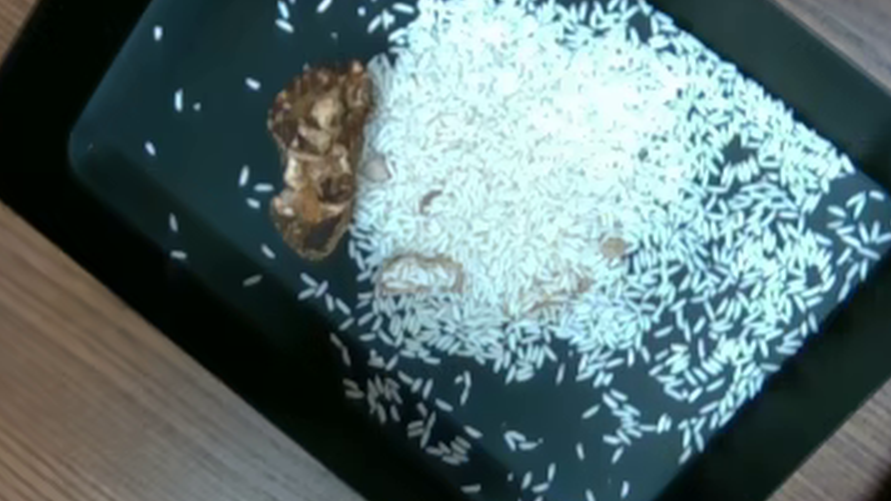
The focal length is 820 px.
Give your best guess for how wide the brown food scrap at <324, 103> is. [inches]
1.0
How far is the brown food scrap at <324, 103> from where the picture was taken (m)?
0.253
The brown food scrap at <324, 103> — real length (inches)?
2.3
